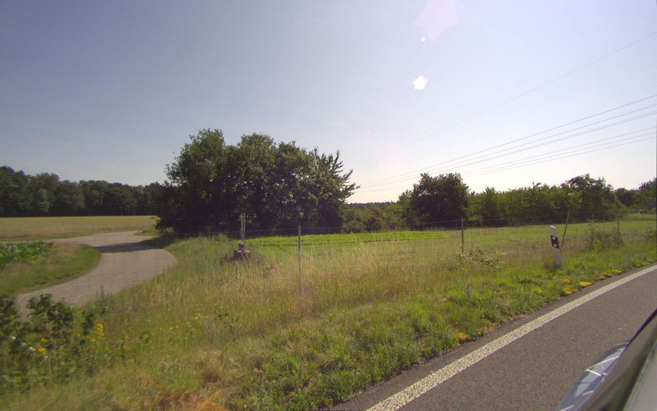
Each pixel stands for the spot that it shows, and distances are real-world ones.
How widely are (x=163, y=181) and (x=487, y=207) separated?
4227 cm

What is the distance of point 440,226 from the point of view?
42462 mm

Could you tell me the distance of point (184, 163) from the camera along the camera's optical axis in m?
26.5

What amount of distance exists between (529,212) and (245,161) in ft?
147

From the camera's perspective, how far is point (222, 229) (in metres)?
27.9

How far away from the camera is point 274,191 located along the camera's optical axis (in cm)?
2752

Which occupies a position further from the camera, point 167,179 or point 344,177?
point 344,177

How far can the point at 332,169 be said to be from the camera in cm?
3687

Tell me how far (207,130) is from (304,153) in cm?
883

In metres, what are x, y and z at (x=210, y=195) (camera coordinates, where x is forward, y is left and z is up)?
(25.24, 8.42, 0.48)

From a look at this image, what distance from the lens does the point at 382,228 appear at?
38.3 meters

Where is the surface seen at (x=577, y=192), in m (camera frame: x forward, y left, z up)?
(52.20, -38.91, 1.36)

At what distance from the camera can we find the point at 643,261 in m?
8.33

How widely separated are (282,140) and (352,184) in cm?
890

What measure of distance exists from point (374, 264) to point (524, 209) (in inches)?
1762

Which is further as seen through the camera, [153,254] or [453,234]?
[453,234]

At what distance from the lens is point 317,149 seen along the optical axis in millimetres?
36423

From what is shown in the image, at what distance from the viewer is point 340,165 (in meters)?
37.0

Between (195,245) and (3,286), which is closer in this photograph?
(3,286)

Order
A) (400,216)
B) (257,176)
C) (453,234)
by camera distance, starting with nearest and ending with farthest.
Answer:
(257,176)
(453,234)
(400,216)

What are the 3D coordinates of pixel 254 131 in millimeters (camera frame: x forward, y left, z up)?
(32827, 6716, 6552)

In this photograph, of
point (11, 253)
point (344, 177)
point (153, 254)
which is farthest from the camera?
point (344, 177)

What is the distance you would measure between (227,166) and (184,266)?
15.9 metres
